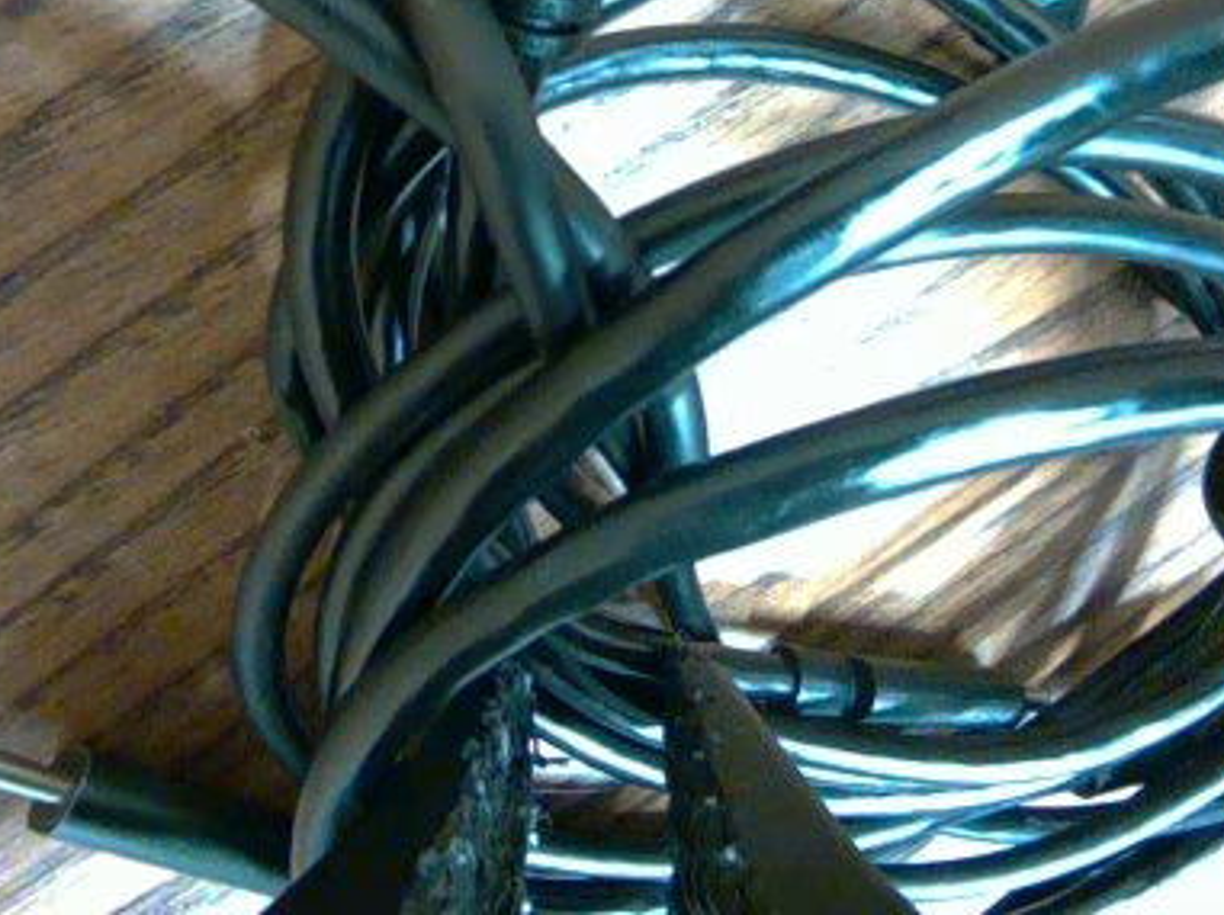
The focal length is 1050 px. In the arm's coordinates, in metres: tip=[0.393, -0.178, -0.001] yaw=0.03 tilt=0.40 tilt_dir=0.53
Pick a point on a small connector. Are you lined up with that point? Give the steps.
Small connector: at (114, 807)
Going straight down, the gripper lands at: (596, 708)
Error right in the picture ~ -0.041 m
Error up in the picture ~ -0.003 m
Picture right, in the arm's axes = (cos(yaw), sin(yaw)) = (cos(0.03), sin(0.03)) = (1.000, 0.030)
Picture up, in the arm's axes = (-sin(yaw), cos(yaw)) = (-0.030, 1.000)
Move = error right * picture right + error up * picture up = -0.041 * (1.000, 0.030) + (-0.003) * (-0.030, 1.000) = (-0.041, -0.004) m
New position = tip + move = (0.393, -0.178) + (-0.041, -0.004) = (0.352, -0.182) m
Distance to move = sqrt((-0.041)**2 + (-0.004)**2) = 0.041 m
Lined up (within 0.02 m)? 0.041 >= 0.02, so no
